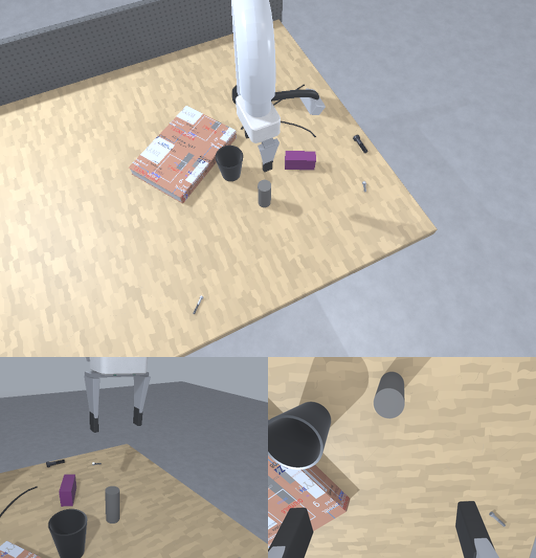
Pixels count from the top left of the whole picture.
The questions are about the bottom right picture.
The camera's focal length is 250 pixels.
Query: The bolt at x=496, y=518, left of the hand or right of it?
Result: right
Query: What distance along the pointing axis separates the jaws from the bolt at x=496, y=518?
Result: roughly 21.2 centimetres
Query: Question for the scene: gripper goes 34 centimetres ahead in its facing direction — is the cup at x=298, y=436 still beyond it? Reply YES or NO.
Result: NO
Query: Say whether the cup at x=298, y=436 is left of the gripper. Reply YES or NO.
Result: YES
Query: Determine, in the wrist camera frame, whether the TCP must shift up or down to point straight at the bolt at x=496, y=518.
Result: down
